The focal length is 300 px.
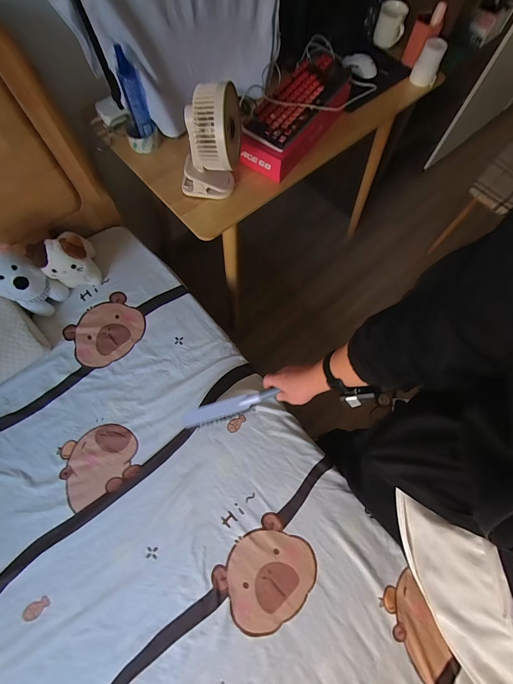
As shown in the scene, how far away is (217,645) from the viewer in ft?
2.10

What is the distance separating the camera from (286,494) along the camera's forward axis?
0.75 meters

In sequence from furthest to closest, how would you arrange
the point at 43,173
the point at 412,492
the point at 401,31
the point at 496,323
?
the point at 401,31 → the point at 43,173 → the point at 412,492 → the point at 496,323

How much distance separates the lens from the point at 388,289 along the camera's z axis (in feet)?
4.55

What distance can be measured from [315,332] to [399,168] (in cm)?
91.6

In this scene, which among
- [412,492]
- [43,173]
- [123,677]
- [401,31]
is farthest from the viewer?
[401,31]

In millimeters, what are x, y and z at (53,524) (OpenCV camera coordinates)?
(-486, 437, 712)

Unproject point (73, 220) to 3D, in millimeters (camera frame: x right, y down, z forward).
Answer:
(-536, -357, 874)

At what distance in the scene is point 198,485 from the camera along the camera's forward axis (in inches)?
29.65

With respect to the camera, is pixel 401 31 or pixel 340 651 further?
pixel 401 31

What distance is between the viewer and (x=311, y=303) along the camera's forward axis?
4.475ft

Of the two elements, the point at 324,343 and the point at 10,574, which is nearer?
the point at 10,574

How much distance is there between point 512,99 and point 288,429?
2.32 m

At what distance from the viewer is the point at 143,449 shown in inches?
30.58

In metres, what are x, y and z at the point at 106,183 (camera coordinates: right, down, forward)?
(-0.519, -0.548, 1.028)

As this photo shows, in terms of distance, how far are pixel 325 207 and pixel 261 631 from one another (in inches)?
65.94

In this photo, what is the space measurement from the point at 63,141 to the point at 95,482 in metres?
0.85

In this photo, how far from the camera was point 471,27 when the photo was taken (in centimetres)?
112.5

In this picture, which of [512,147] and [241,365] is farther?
[512,147]

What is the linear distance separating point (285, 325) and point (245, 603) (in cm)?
101.1

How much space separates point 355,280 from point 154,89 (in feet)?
3.33

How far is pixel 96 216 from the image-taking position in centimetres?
91.2

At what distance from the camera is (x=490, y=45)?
113.5 centimetres
